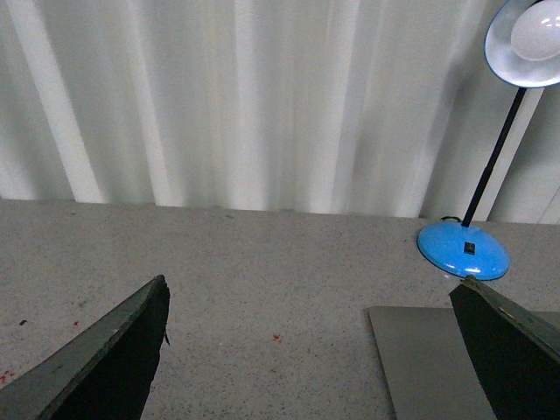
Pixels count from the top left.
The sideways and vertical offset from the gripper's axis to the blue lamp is 26 cm right and 4 cm up.
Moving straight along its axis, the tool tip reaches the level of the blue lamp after 35 cm.
